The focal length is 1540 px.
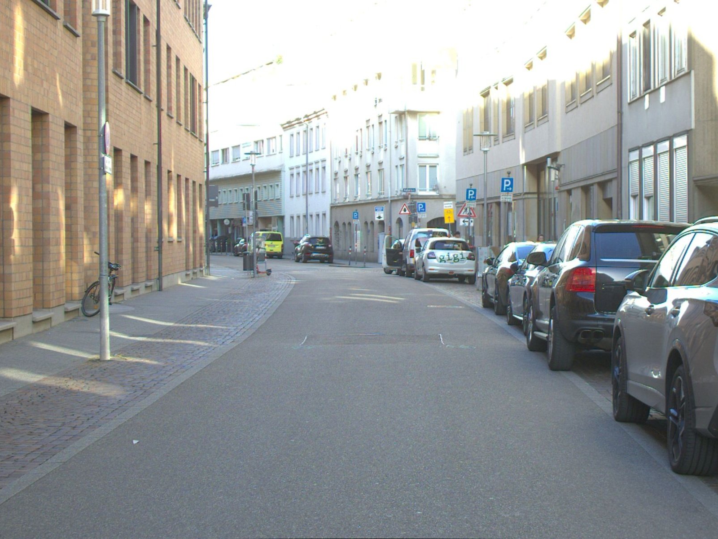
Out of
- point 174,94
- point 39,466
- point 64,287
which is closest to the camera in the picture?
point 39,466

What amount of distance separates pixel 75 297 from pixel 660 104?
12110mm

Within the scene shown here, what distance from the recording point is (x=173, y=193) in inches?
1663

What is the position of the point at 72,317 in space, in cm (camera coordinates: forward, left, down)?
(2563, 478, 80)

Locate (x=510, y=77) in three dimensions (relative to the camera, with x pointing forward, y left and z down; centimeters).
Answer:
(5803, -570, -720)

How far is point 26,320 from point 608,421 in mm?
11646

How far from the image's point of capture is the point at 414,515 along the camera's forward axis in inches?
321

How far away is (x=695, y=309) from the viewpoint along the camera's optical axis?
9576 mm

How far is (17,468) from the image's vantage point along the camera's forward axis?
10.3 m

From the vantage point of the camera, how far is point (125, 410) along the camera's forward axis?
43.4 ft

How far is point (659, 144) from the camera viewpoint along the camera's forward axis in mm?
30335

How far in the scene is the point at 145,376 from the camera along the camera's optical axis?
16.3 m

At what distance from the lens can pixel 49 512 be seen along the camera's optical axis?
27.8 feet

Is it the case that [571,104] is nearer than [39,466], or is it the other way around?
[39,466]

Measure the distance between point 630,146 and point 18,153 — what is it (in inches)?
639

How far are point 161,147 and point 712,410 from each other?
3222 centimetres

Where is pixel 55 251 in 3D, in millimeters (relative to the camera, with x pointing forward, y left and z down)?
(25084, 4940, -284)

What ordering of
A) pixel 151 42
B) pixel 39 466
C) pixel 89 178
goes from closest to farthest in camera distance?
pixel 39 466
pixel 89 178
pixel 151 42

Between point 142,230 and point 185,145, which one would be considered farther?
point 185,145

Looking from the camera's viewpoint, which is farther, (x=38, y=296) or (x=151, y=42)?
(x=151, y=42)

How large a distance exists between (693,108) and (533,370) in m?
11.8

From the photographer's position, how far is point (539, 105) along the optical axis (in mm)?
51413

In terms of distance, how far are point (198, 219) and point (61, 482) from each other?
136ft
